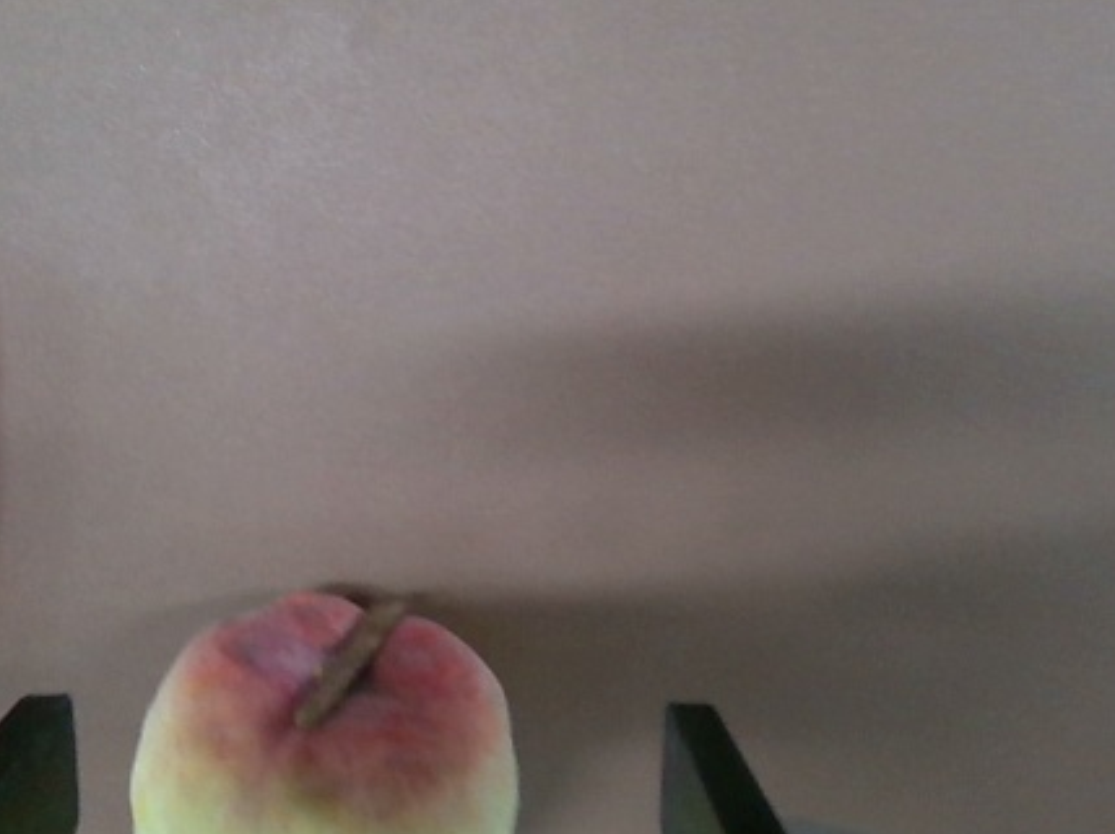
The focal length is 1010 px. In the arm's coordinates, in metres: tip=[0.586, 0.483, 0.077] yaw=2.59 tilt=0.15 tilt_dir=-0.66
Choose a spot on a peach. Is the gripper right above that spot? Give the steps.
Peach: at (323, 778)
Where the gripper would land: (444, 571)
Error right in the image ≈ -0.015 m
Error up in the image ≈ -0.020 m
Image right, in the arm's axes = (cos(yaw), sin(yaw)) = (cos(2.59), sin(2.59)) = (-0.852, 0.524)
Image up, in the arm's axes = (-sin(yaw), cos(yaw)) = (-0.524, -0.852)
Move = error right × image right + error up × image up = -0.015 × (-0.852, 0.524) + (-0.020) × (-0.524, -0.852) = (0.023, 0.009) m
Target = tip + move = (0.586, 0.483) + (0.023, 0.009) = (0.609, 0.492) m
Length of the move = √(0.023² + 0.009²) = 0.025 m
Lined up (within 0.02 m)? 0.025 ≥ 0.02, so no
